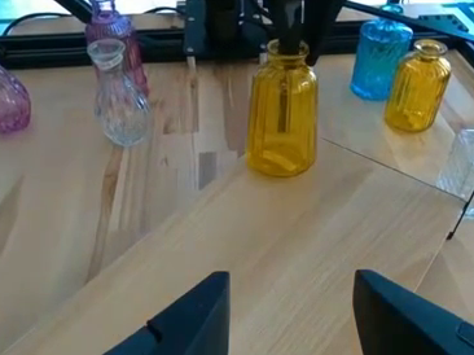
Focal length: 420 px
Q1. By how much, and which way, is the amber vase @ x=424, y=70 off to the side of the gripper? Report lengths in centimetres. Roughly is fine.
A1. Right 18 centimetres.

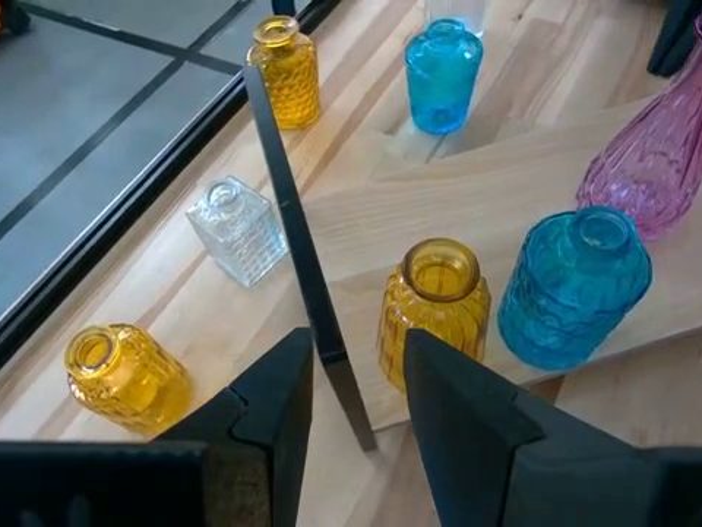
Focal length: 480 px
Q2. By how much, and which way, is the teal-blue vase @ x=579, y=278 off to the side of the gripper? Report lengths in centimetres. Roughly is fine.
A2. Right 12 centimetres.

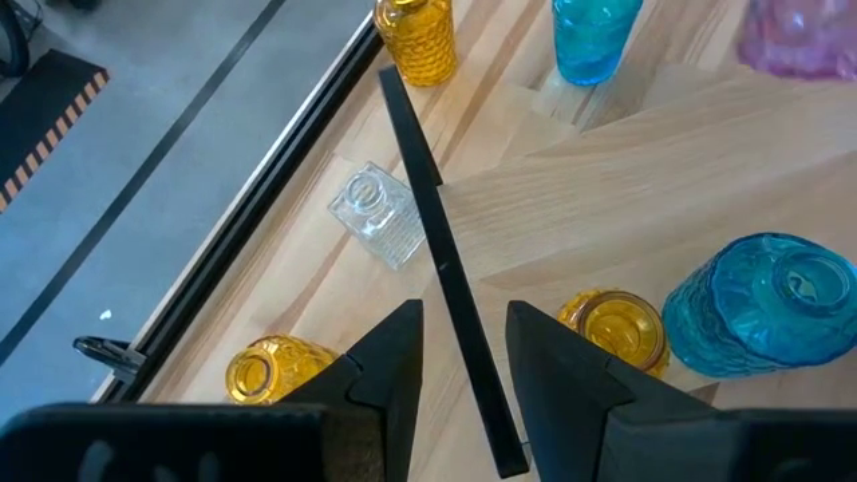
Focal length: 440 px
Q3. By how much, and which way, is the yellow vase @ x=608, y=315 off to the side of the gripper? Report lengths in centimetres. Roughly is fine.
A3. Right 7 centimetres.

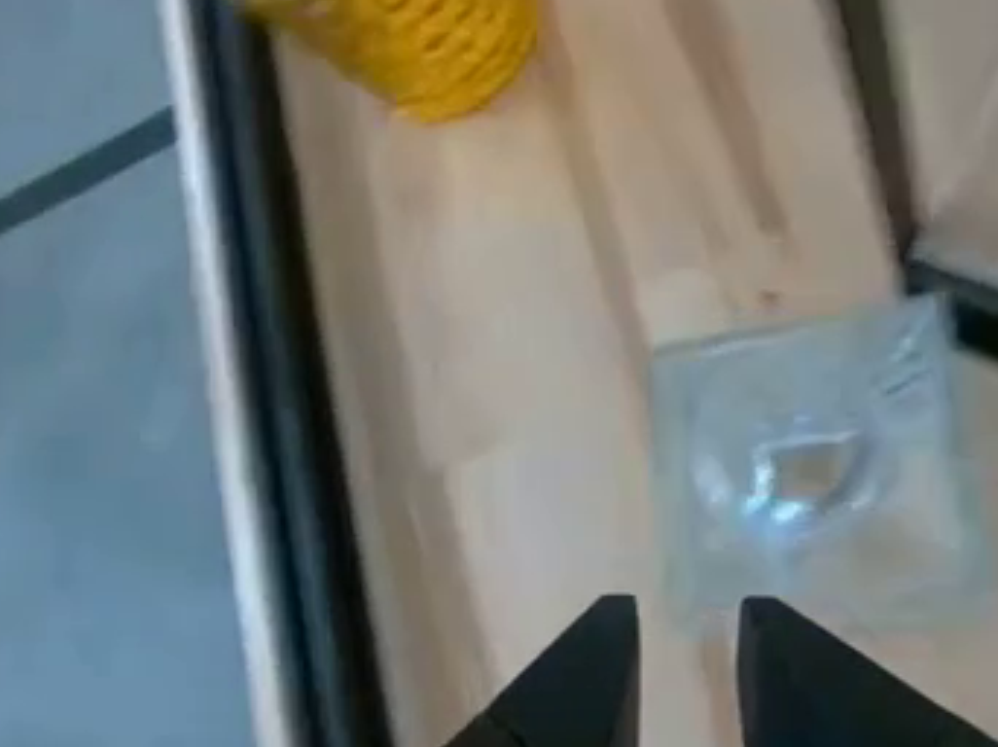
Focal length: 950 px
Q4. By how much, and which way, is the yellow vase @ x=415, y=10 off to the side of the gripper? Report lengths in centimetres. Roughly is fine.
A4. Left 6 centimetres.

